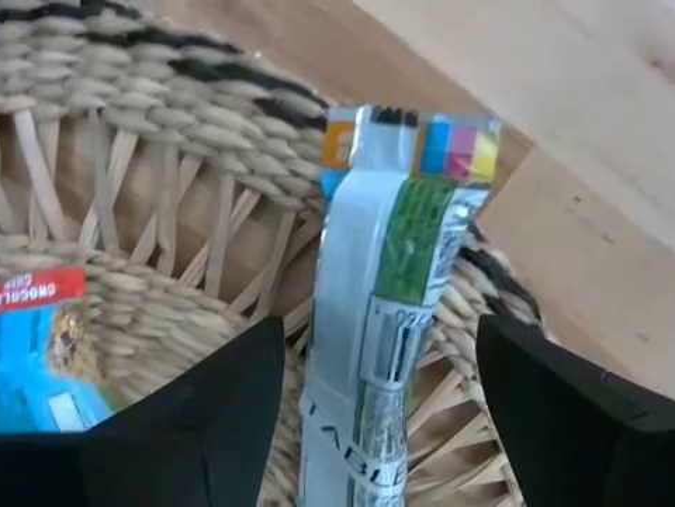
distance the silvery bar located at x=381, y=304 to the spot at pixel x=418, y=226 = 18 millimetres
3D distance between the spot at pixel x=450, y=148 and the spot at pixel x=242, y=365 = 59 millimetres
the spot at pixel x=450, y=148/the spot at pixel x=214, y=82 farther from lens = The spot at pixel x=214, y=82
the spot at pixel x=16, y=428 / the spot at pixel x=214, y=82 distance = 99 millimetres
